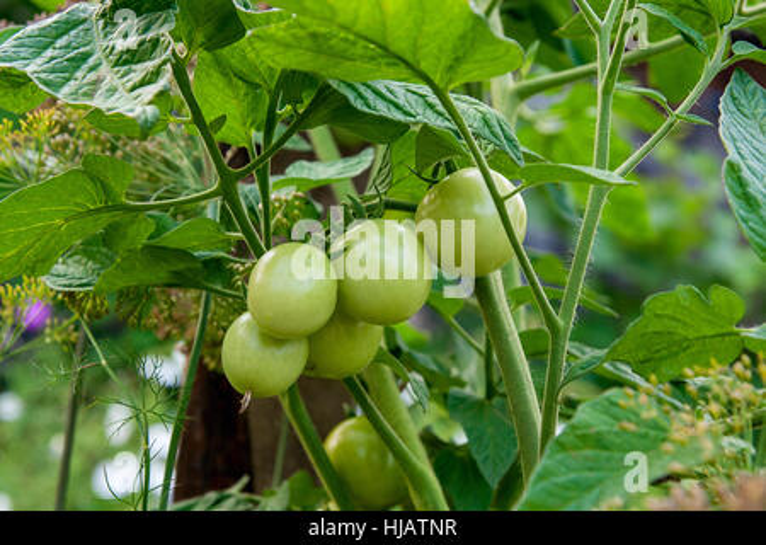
Q: how long is the tomato cluster at pixel (358, 288) actually, not in the image
[centimetres]
A: 17.8 centimetres
Q: How far does the hairy stem at pixel (499, 206) extend at its longest (centimetres)?
A: 15.0 centimetres
Q: Let's figure out how wide the green tomato at pixel (475, 208) is. [centimetres]
A: 5.6 centimetres
